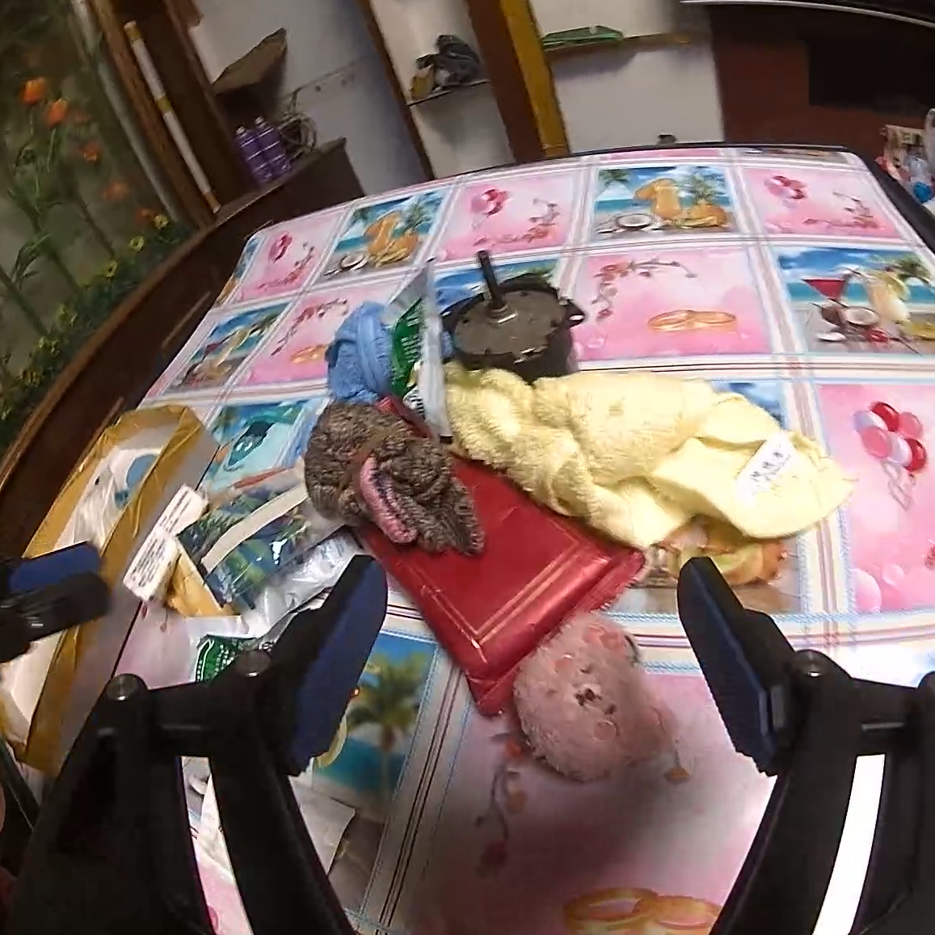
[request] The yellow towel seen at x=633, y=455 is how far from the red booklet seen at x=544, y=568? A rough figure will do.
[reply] 0.05 meters
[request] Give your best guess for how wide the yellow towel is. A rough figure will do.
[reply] 0.07 meters
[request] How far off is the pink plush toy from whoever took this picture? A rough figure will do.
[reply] 0.14 meters
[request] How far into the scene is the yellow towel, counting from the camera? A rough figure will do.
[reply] 0.18 meters
